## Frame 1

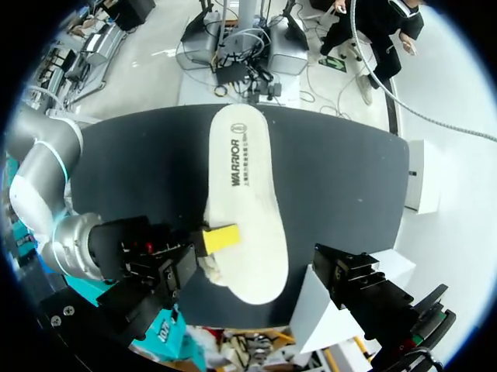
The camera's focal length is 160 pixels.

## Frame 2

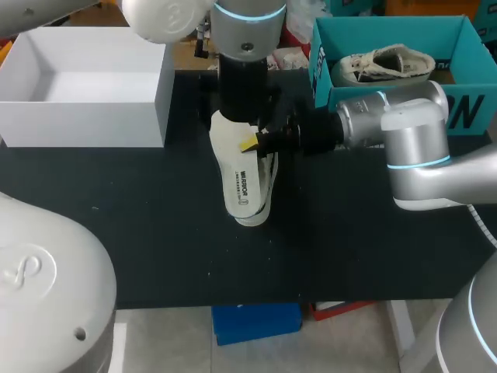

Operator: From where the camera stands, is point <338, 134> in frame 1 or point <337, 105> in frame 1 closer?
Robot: Point <338, 134> in frame 1.
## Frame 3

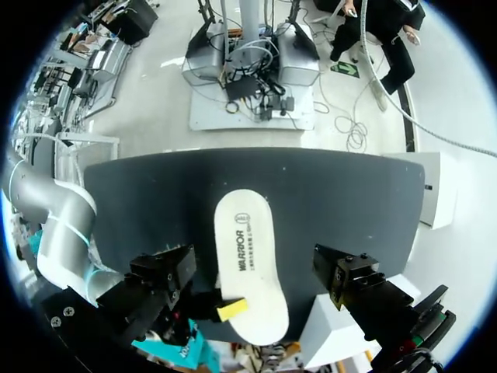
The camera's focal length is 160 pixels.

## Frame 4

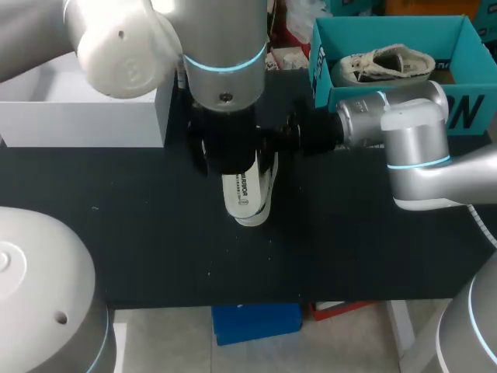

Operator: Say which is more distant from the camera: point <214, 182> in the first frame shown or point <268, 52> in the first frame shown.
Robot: Point <268, 52> in the first frame shown.
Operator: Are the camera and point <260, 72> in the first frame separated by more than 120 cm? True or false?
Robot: False.
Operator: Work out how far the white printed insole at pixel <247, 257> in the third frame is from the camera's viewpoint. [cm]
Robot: 18.0 cm.
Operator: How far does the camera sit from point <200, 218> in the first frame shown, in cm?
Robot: 34.9 cm.
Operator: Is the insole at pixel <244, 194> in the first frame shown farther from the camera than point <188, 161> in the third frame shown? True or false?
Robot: False.
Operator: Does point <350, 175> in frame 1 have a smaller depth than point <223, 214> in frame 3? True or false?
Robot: False.
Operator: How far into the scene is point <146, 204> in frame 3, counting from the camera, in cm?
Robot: 35.1 cm.
